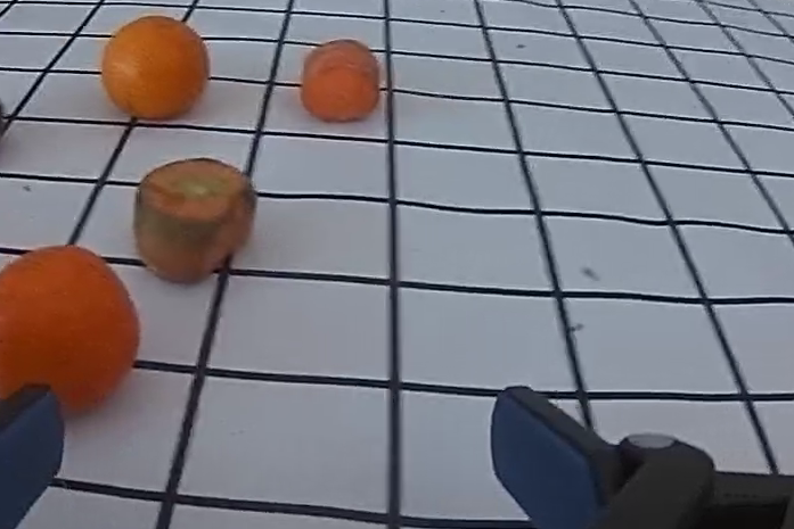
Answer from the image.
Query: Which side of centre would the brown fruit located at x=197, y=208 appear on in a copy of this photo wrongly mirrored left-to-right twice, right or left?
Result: left
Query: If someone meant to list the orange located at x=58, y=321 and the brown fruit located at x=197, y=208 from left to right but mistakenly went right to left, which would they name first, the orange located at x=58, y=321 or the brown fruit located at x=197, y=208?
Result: the brown fruit
